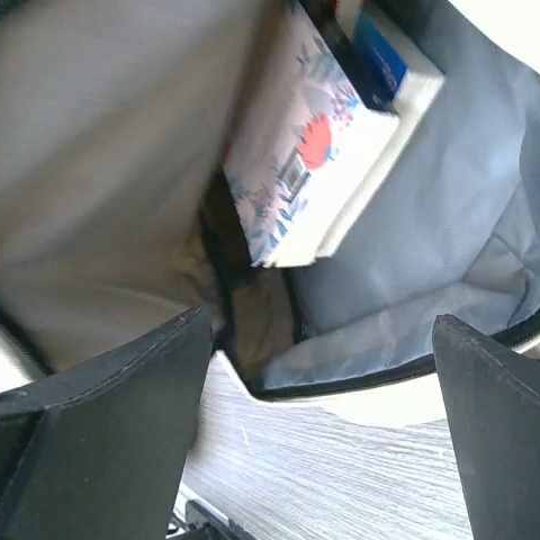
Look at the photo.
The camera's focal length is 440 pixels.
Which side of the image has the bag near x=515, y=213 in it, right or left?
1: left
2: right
2
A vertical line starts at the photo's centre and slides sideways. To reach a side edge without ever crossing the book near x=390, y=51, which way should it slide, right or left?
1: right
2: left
2
